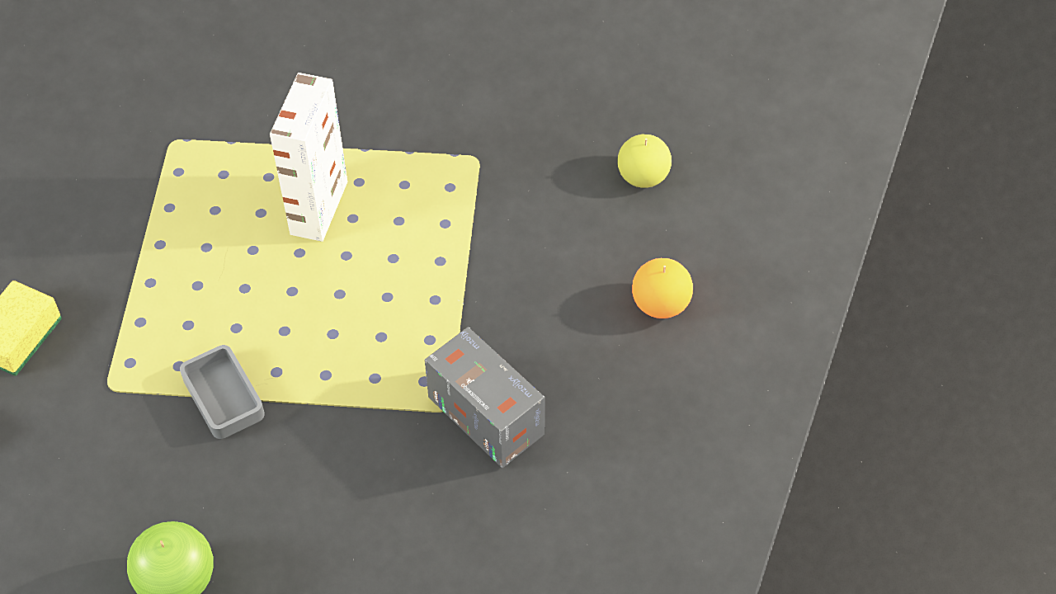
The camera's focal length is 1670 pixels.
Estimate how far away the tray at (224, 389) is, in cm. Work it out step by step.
Real size ≈ 6.1 cm
Edge pixels: (196, 405), (247, 377)
Size in the image = √((247 − 196)² + (405 − 377)²) = 58 px
Depth = focal length × real size ÷ size in the image = 1670 × 6.1 ÷ 58 = 175.6 cm
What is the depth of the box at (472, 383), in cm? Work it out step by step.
Real size ≈ 13.9 cm
Edge pixels: (437, 350), (533, 442)
Size in the image = √((533 − 437)² + (442 − 350)²) = 133 px
Depth = focal length × real size ÷ size in the image = 1670 × 13.9 ÷ 133 = 174.5 cm
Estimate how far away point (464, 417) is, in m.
1.729
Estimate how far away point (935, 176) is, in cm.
302.4
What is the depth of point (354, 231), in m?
1.909
